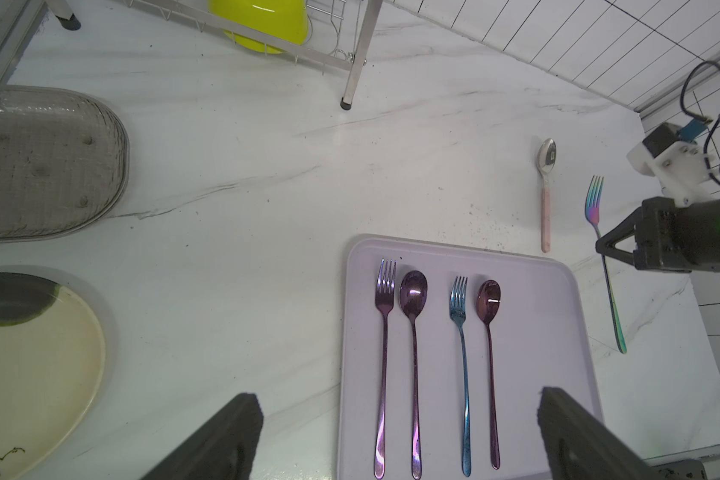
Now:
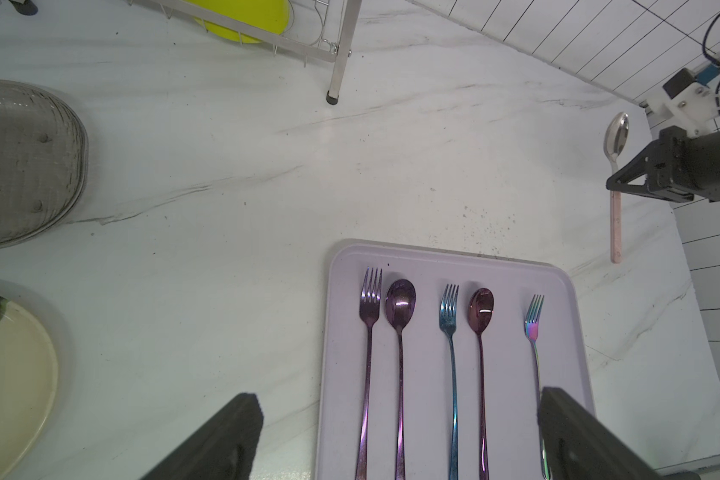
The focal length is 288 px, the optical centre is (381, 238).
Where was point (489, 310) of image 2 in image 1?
[497, 300]
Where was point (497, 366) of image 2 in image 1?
[505, 355]
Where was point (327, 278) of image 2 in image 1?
[344, 269]
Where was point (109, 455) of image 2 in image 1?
[150, 430]
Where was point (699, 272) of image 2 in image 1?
hidden
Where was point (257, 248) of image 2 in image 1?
[280, 241]
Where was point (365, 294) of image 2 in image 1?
[380, 283]
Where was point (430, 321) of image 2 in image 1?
[441, 311]
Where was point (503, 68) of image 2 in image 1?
[503, 76]
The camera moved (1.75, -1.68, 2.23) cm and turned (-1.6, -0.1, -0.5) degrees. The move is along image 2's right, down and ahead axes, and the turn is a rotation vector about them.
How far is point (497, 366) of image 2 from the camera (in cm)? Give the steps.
Match in image 1: (505, 355)
Lens distortion: small, but non-square pixels can throw off triangulation
Estimated depth ≈ 37.8 cm
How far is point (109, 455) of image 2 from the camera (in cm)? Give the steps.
Match in image 1: (150, 430)
Lens distortion: small, but non-square pixels can throw off triangulation
Estimated depth ≈ 22.9 cm
